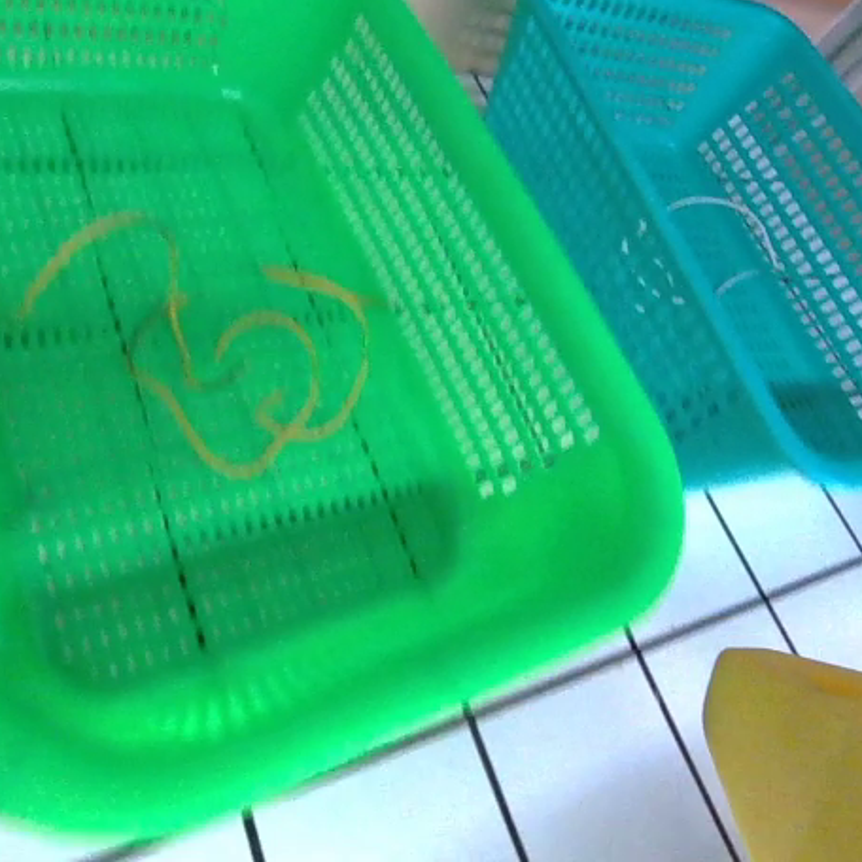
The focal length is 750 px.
| gripper lateral delta to the green basket at column 186, row 636 (cm; positive means left) | 5 |
| lens-to-green basket at column 186, row 636 distance (cm) | 28 |
